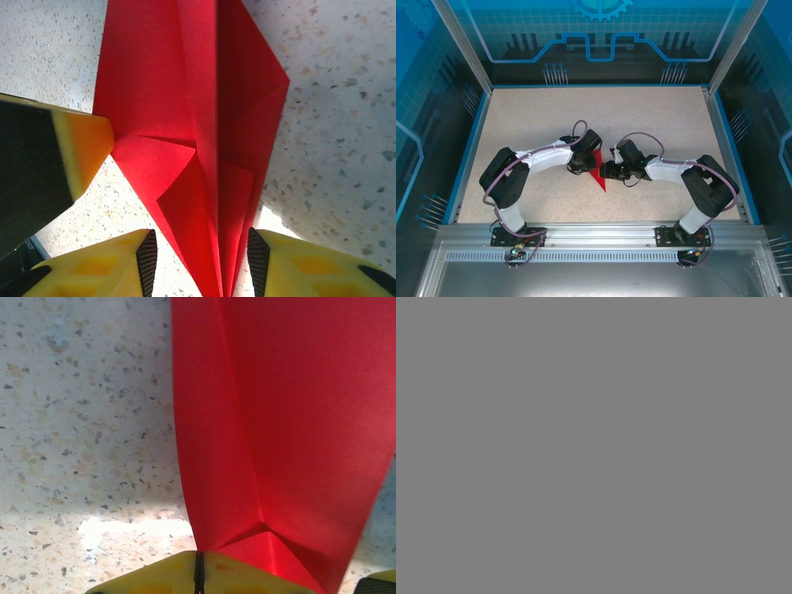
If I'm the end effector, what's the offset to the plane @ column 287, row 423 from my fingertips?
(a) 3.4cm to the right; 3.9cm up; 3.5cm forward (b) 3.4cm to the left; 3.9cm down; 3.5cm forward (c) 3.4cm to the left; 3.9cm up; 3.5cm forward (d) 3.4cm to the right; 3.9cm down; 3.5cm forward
a
